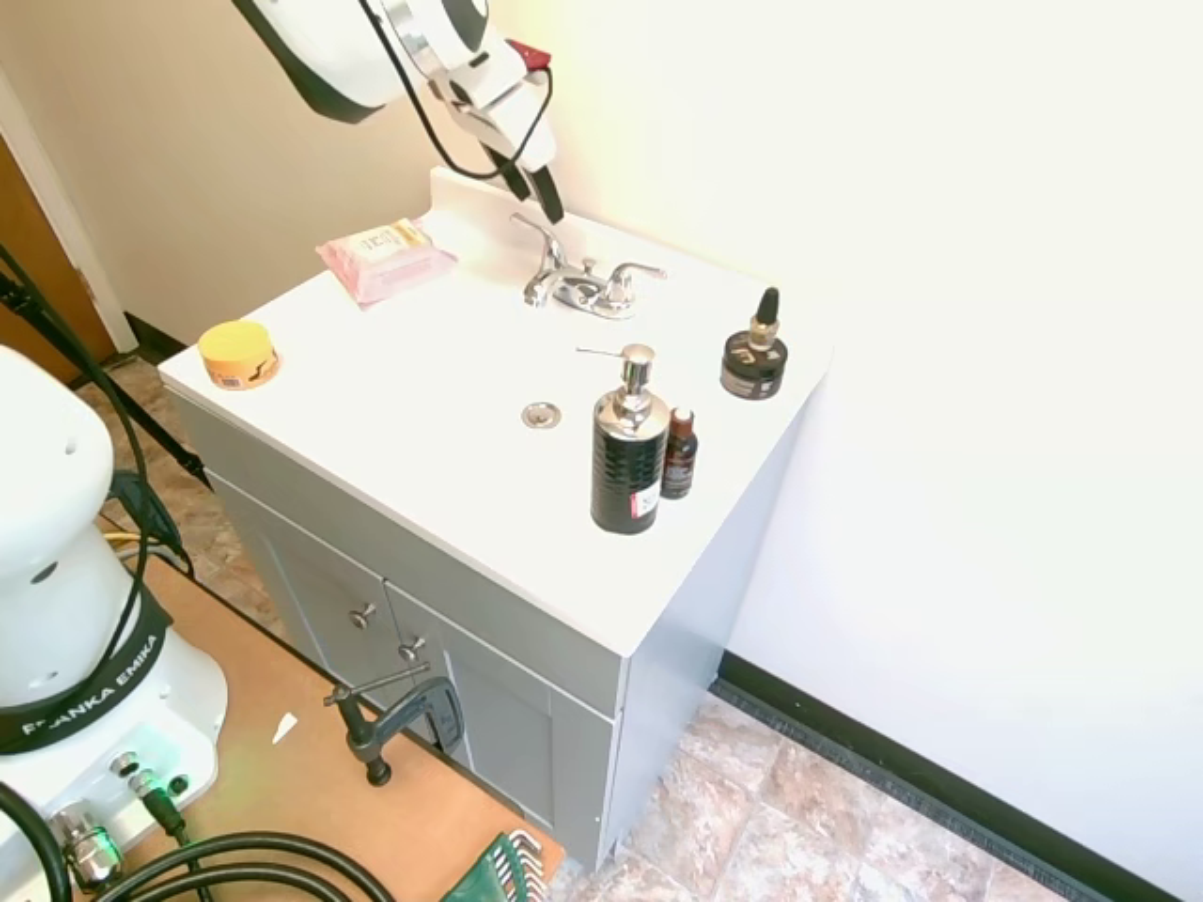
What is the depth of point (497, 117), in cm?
71.6
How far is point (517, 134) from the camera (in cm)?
72.8
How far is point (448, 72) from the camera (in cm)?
71.8
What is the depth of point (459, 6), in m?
0.612
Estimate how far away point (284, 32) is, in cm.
58.6
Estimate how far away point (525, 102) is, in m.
0.720
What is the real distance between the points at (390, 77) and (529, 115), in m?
0.140
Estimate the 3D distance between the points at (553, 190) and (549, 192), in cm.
0.5
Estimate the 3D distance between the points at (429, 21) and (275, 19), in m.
0.118
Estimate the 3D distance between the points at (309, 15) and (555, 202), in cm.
30.6
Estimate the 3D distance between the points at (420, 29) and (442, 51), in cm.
2.6
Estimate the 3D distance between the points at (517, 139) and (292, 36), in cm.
21.7
